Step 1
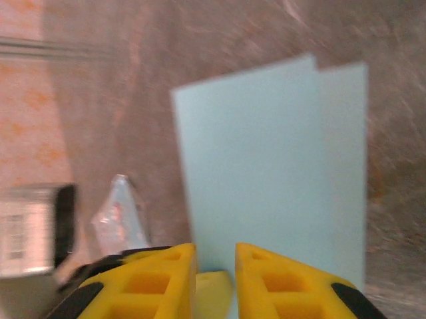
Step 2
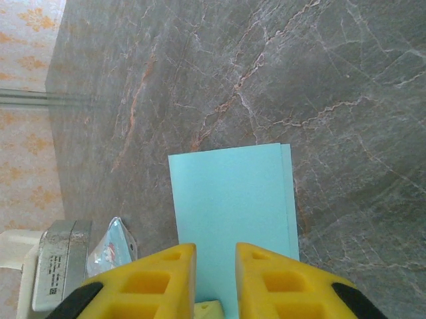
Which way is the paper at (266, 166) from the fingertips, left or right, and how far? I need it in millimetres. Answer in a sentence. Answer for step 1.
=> Measured left/right from the fingertips, the paper at (266, 166) sits 25 millimetres to the right.
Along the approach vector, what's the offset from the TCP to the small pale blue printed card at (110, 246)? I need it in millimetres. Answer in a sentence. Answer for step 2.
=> In the gripper's forward direction, the gap from the tips to the small pale blue printed card at (110, 246) measures 191 millimetres.
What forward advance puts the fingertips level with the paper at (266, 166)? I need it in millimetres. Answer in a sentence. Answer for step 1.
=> The forward distance from the fingertips along the gripper's pointing direction to the paper at (266, 166) is 47 millimetres.
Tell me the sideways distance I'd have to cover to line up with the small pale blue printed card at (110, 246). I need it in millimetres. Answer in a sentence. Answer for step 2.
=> To be in line with the small pale blue printed card at (110, 246), the fingertips should slide 141 millimetres to the left.
